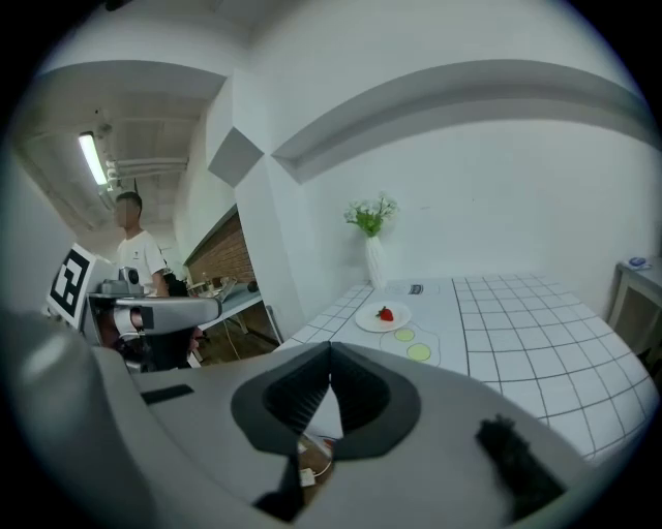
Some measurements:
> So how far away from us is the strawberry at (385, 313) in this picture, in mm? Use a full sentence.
The strawberry at (385, 313) lies at roughly 387 millimetres from the camera.
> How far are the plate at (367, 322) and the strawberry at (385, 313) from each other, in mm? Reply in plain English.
Straight-line distance, the plate at (367, 322) to the strawberry at (385, 313): 53 millimetres.
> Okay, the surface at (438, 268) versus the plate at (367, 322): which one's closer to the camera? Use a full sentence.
In the depth comparison of the surface at (438, 268) and the plate at (367, 322), the closer one is the plate at (367, 322).
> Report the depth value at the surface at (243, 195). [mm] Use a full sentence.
Looking through the camera, the surface at (243, 195) is about 826 millimetres away.
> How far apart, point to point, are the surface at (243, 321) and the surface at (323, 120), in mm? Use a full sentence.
The distance from the surface at (243, 321) to the surface at (323, 120) is 2336 millimetres.
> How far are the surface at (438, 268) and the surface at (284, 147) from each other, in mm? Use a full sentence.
The surface at (438, 268) and the surface at (284, 147) sit about 863 millimetres from each other.
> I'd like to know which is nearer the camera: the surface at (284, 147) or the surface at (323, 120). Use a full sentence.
Comparing the surface at (284, 147) with the surface at (323, 120), the nearer to the camera is the surface at (323, 120).
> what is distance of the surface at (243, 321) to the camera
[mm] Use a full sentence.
The surface at (243, 321) lies at roughly 1929 millimetres from the camera.
